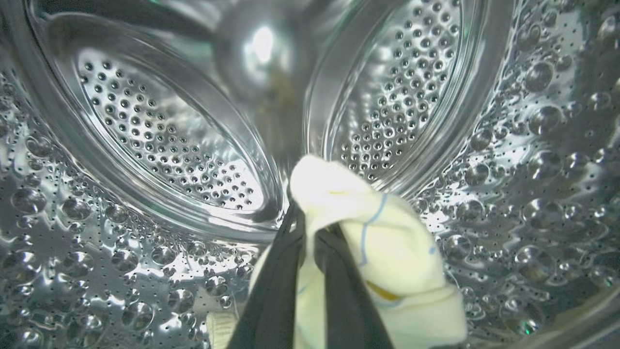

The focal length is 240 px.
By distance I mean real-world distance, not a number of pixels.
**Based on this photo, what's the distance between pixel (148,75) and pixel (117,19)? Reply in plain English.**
It comes to 0.060 meters.

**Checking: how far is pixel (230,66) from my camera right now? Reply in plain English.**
Depth: 0.272 meters.

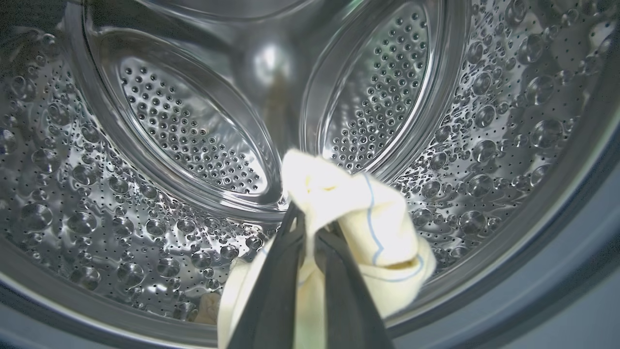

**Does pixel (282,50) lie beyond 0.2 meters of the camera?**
yes

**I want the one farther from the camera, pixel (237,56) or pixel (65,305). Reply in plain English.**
Pixel (237,56) is more distant.

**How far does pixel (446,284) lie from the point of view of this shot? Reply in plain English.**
It's roughly 0.150 meters from the lens.

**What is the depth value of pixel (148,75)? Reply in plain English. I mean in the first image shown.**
About 0.273 meters.

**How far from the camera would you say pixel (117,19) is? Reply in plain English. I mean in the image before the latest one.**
Estimated at 0.235 meters.

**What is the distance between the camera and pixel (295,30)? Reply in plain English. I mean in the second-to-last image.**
It's about 0.252 meters away.

